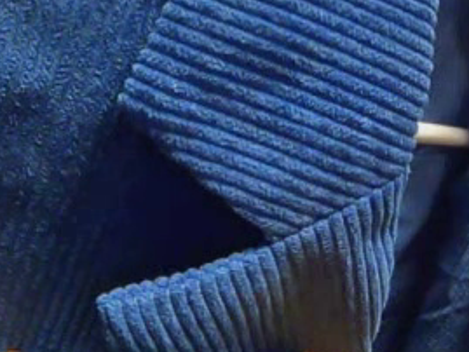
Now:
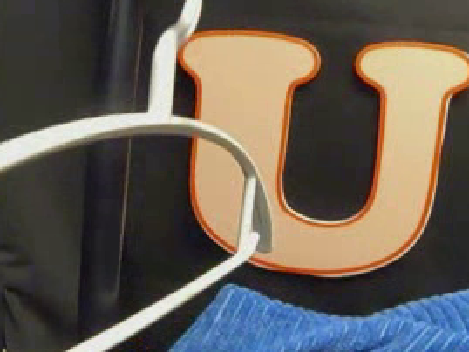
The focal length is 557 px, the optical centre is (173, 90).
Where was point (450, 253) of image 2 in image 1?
hidden
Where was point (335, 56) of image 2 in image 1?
out of view
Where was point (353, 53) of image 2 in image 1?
out of view
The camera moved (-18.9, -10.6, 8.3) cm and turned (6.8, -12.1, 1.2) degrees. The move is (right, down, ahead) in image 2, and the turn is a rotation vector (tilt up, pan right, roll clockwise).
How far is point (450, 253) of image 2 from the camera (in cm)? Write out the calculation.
Match in image 1: hidden, so can't triangulate
Estimated depth ~ 52.7 cm
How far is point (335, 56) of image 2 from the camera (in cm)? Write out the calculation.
Match in image 1: out of view, so can't triangulate
Estimated depth ~ 57.1 cm
